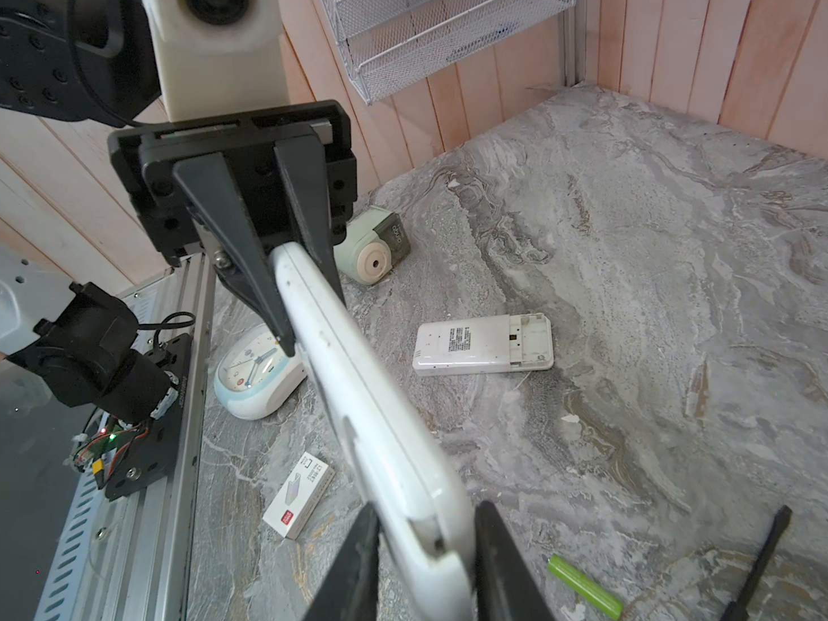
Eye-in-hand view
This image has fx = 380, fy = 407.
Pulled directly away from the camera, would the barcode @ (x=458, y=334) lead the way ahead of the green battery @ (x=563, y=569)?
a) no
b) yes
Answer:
b) yes
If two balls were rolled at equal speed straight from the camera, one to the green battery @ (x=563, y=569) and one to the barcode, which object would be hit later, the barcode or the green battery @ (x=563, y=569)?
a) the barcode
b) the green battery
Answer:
a) the barcode
